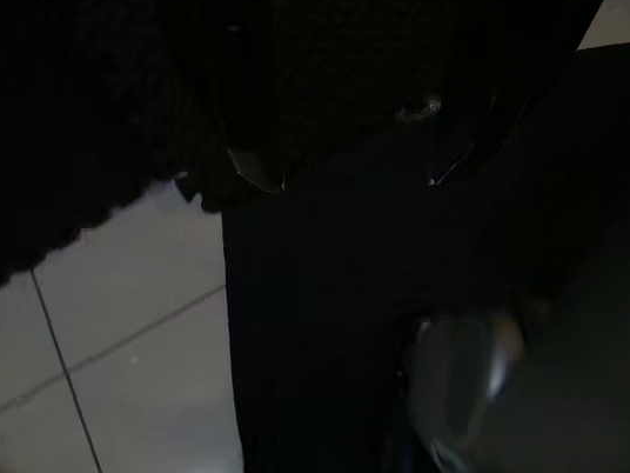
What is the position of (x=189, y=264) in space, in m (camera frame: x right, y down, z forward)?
(-0.167, 0.037, 0.621)

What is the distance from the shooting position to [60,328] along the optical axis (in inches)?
23.63

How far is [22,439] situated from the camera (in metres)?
0.568

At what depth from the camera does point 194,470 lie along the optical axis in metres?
0.561

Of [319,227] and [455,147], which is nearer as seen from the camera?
[455,147]

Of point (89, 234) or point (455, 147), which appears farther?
point (89, 234)

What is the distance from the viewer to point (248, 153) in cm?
8.9

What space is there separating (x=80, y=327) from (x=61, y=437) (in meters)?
0.133

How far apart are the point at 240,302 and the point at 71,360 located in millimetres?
226

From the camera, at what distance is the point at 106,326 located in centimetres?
59.9

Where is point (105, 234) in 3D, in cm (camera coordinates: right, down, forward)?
(-28.5, -0.2, 63.0)

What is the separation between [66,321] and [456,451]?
522 millimetres

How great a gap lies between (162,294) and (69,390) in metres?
0.162

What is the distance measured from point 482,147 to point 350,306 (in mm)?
534

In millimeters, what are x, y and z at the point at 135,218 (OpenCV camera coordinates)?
(-246, -25, 638)

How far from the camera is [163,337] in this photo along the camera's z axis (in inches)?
23.48

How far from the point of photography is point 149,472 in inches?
22.07

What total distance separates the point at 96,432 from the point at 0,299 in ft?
0.722

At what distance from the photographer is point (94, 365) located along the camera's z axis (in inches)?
23.13

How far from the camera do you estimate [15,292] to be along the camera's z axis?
0.612 meters
